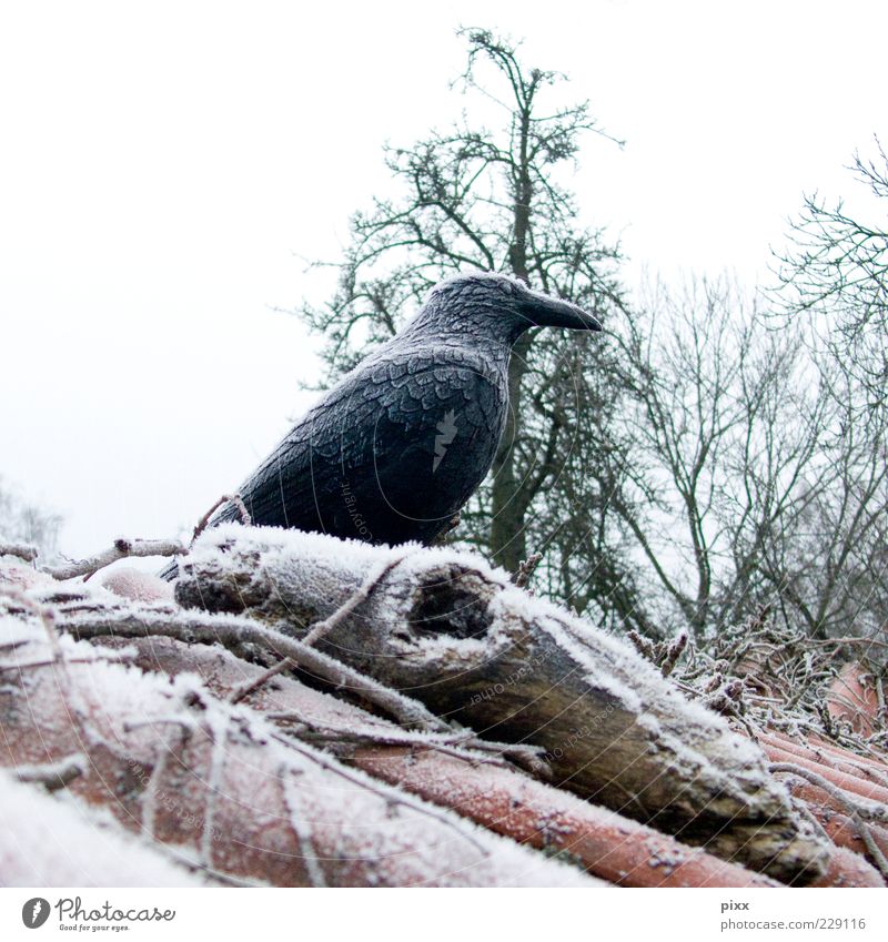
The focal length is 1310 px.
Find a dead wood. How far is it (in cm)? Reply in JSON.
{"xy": [514, 681], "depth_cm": 75.8}
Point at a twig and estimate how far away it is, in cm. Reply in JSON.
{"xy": [254, 639], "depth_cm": 75.1}
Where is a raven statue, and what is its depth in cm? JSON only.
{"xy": [407, 419], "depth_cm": 100.2}
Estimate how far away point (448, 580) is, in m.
0.777
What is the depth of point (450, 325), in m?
1.081
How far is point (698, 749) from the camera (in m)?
0.754
